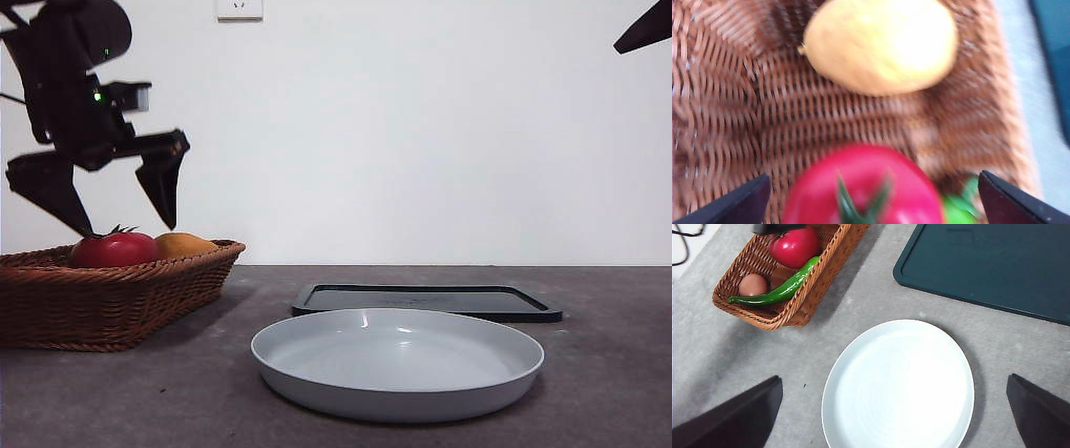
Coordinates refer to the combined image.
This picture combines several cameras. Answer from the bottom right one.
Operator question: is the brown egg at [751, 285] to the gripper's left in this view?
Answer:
Yes.
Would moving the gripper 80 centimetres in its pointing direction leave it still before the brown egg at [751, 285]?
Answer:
No.
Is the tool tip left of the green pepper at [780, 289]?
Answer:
No.
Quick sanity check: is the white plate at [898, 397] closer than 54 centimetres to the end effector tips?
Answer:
Yes.
